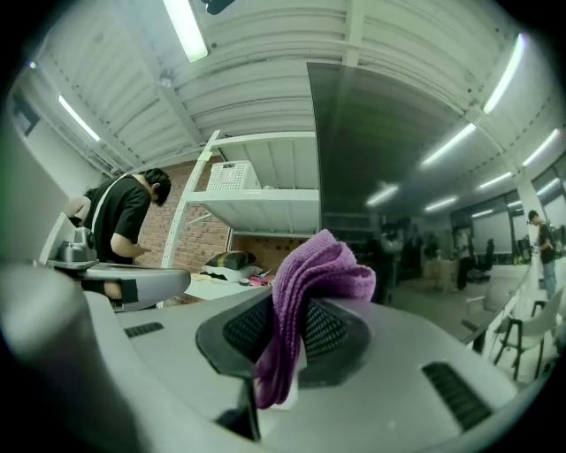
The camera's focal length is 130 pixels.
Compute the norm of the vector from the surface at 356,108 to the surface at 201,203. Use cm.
71.2 centimeters.
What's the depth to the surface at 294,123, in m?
1.531 meters.
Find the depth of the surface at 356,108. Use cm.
16.7 centimeters.
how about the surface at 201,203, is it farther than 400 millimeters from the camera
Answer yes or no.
Yes.
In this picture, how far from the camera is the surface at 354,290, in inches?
3.0 inches.
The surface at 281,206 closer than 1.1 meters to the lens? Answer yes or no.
Yes.
